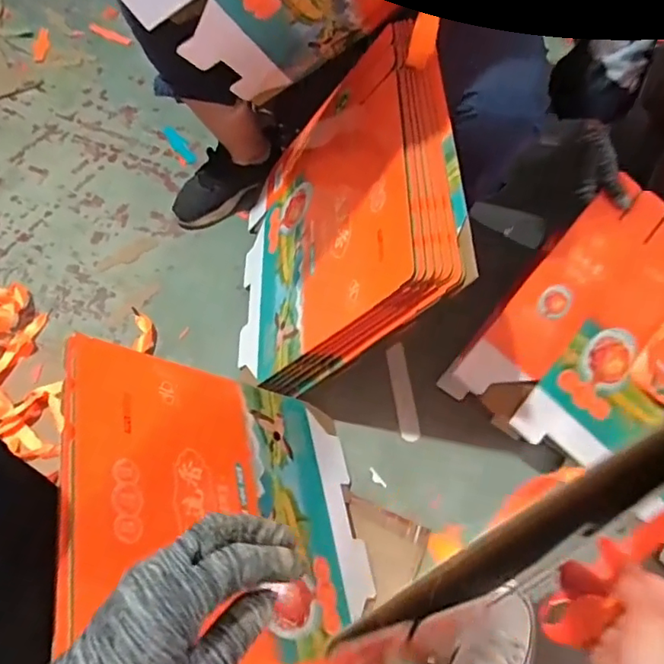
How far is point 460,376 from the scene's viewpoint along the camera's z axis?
2.517 feet

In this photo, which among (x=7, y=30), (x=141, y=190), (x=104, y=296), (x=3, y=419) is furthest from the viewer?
(x=7, y=30)

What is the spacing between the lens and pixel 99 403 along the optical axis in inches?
21.33

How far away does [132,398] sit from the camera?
0.575 metres

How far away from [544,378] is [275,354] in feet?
1.241

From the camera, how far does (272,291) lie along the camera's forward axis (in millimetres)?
861

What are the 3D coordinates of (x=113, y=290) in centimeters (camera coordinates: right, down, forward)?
(-38.2, -7.3, 97.0)

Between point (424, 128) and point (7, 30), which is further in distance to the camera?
point (7, 30)

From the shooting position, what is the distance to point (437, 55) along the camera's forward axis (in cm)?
68.2

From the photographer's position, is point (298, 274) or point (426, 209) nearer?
point (426, 209)

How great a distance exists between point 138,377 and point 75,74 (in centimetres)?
95.1

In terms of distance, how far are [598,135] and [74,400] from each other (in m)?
0.788

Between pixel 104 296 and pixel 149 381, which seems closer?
pixel 149 381

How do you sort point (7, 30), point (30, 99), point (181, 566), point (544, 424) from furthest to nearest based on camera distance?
point (7, 30) → point (30, 99) → point (544, 424) → point (181, 566)

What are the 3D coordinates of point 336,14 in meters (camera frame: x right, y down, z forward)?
(0.005, -0.398, 0.696)

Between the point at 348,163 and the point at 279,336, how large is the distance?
0.262m

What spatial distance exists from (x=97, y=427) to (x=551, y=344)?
0.589 metres

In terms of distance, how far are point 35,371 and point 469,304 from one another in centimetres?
70.8

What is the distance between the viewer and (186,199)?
102.3cm

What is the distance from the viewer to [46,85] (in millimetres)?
1213

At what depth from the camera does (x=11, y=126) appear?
45.63 inches

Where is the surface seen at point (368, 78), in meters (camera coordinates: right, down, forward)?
(0.051, -0.358, 0.785)

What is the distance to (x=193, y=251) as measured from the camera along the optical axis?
39.78 inches
